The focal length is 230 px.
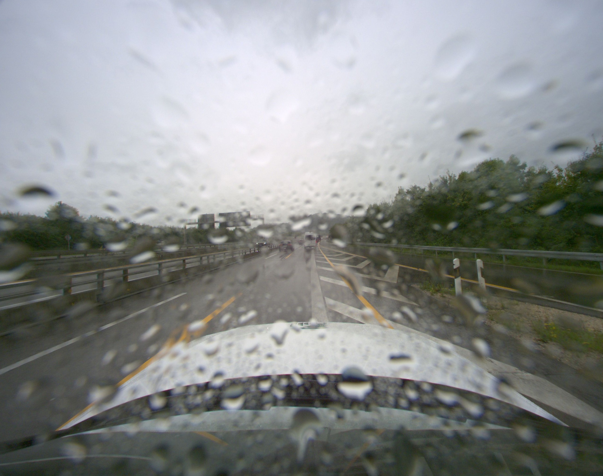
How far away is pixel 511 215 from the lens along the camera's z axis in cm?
1644

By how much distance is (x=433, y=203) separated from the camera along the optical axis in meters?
24.7

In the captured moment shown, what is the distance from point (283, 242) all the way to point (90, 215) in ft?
131

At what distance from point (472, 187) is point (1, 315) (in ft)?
87.1

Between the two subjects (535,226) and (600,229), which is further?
(535,226)

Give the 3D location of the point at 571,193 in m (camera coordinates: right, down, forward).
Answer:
(14.62, -2.33, 12.41)

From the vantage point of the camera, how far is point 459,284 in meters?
6.14

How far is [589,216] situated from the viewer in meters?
11.9

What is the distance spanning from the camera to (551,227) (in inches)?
531

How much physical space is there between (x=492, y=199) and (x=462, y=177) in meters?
5.53

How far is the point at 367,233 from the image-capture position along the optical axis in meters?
47.1

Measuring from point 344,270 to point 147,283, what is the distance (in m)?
7.72

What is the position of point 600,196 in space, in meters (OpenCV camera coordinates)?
(16.51, -2.20, 12.62)

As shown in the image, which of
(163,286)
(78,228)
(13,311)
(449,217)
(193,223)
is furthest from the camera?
(193,223)

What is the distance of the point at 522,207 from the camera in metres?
18.5

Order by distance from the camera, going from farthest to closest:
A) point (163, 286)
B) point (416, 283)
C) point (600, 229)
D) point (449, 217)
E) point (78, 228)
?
point (78, 228) > point (449, 217) > point (600, 229) > point (163, 286) > point (416, 283)

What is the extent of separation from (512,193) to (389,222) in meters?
16.3

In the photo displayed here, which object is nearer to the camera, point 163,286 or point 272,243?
point 163,286

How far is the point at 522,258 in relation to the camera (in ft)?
47.9

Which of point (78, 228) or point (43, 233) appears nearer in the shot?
point (43, 233)

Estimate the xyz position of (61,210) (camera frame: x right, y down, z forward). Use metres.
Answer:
(-38.76, -4.09, 35.74)

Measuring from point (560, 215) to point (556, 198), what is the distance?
1.01 m

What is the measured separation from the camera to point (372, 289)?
21.8 ft
